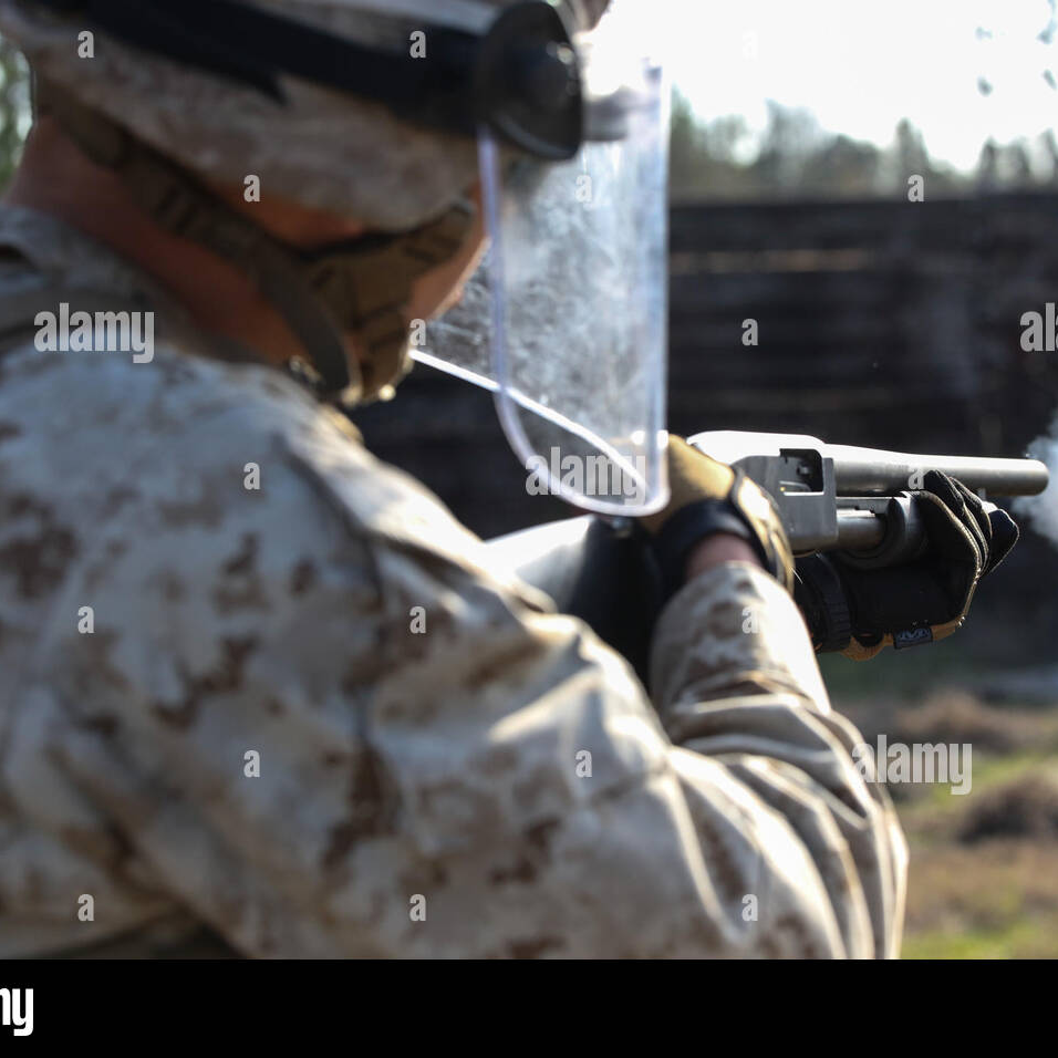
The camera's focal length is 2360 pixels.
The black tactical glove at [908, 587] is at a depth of 1.34m.
